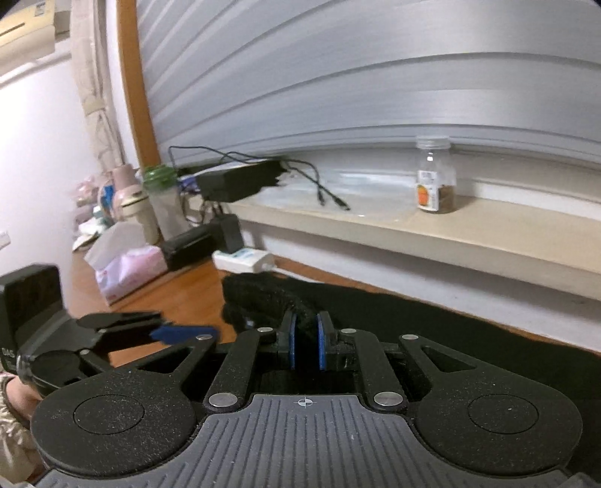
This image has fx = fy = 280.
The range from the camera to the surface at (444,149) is 0.26 metres.
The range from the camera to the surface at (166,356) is 0.08 metres.
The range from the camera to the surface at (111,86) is 1.01 metres.
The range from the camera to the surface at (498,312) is 0.26 metres.
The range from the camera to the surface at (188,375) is 0.06 metres.
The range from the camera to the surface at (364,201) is 0.35 metres.
